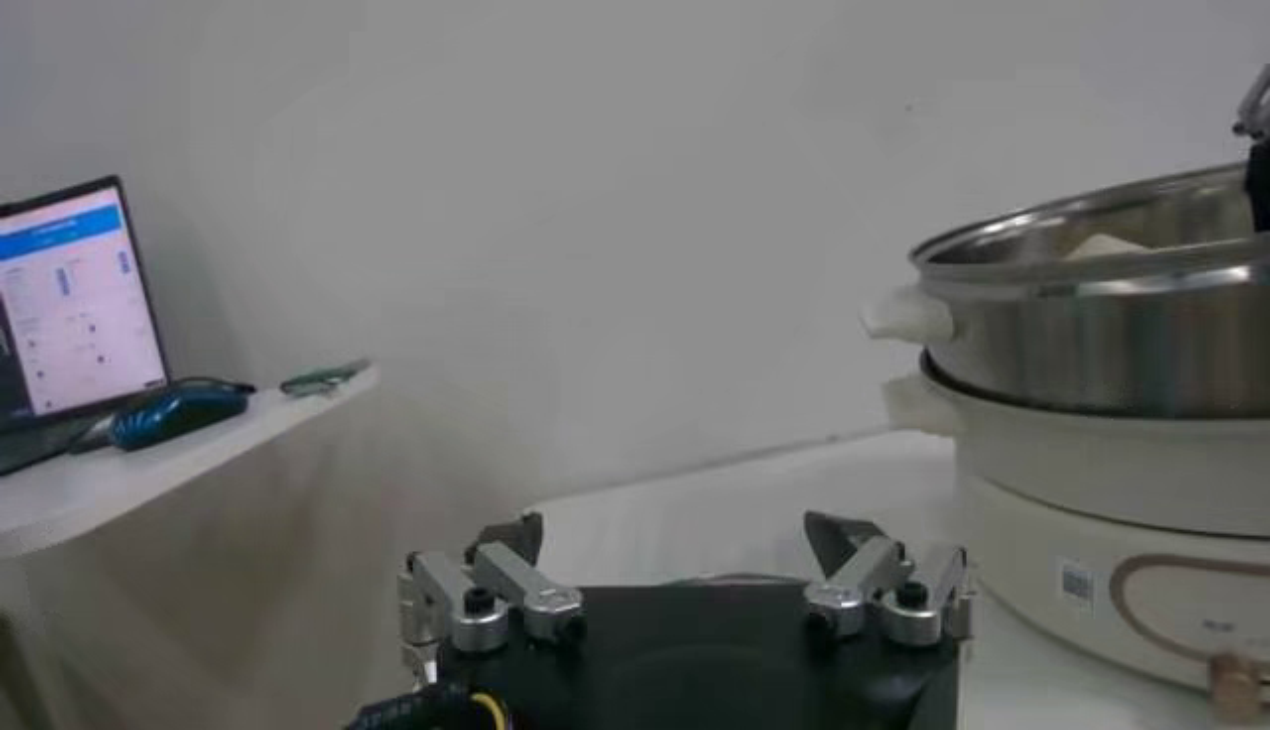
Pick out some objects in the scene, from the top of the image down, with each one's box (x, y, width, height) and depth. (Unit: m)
white electric steamer pot: [863, 165, 407, 539], 0.293 m
metal steamer basket: [863, 165, 407, 254], 0.268 m
laptop: [0, 177, 169, 297], 0.710 m
blue computer mouse: [109, 379, 147, 71], 0.517 m

